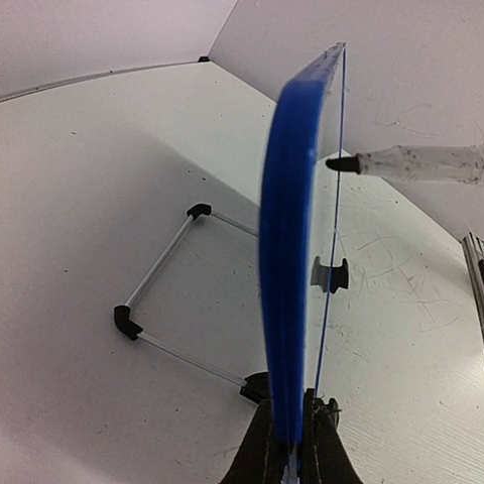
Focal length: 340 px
the marker approach depth from the jaw tips (cm) = 0.8
fingertip-to-marker lateral offset (cm) = right: 4.1
